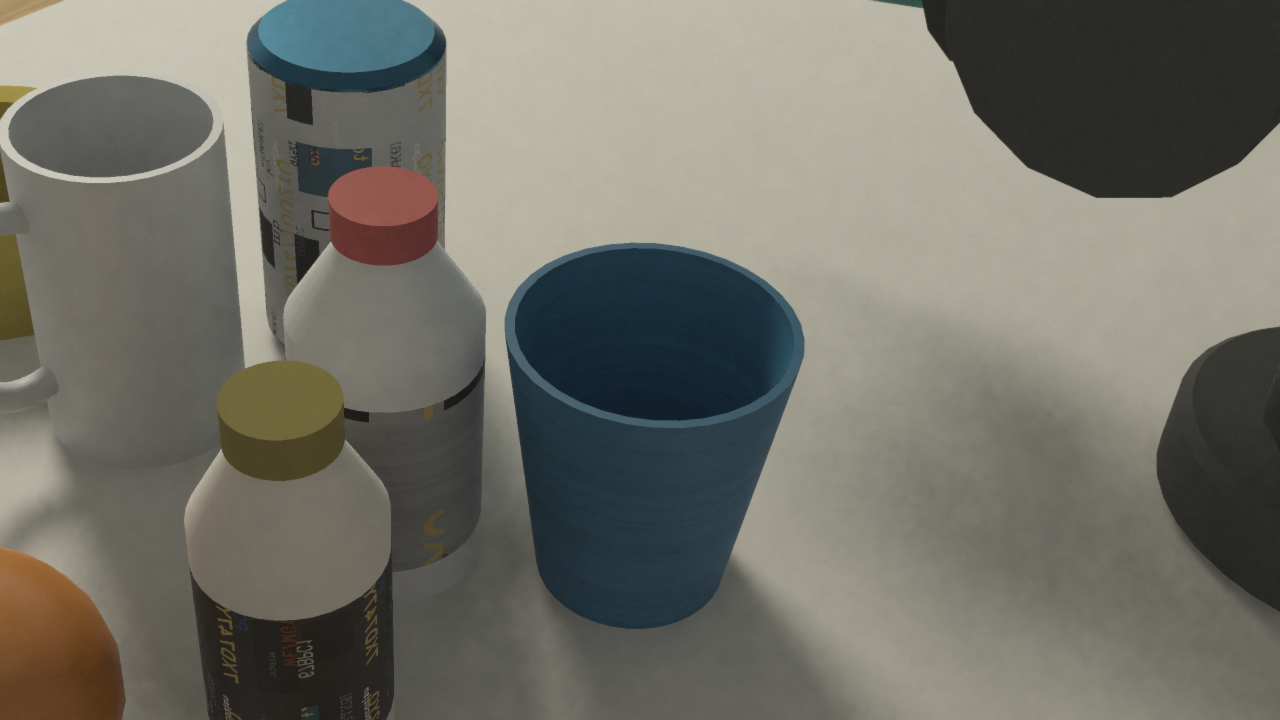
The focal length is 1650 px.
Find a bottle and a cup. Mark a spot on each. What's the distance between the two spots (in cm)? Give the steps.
Bottle: pixel (402, 366), depth: about 45.7 cm
Cup: pixel (635, 481), depth: about 46.2 cm
Gap across the image: about 7.2 cm
Depth gap = 46.2 - 45.7 = 0.5 cm
Straight-line distance = sqrt(gap across the image^2 + depth gap^2) = sqrt(7.2^2 + 0.5^2) = 7.2 cm
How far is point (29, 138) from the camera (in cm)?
52.0
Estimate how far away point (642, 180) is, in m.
0.718
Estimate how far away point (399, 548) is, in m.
0.499
